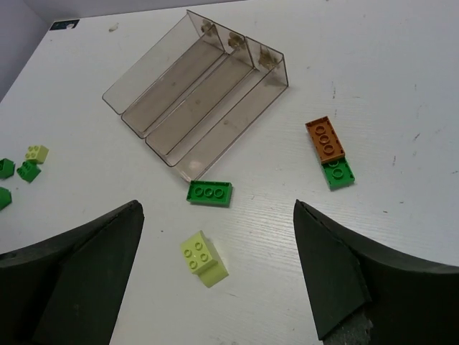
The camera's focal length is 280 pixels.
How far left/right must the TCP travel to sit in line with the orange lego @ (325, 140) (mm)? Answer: 134 to the right
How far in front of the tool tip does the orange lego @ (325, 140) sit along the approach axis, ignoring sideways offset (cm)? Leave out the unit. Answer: 19.4
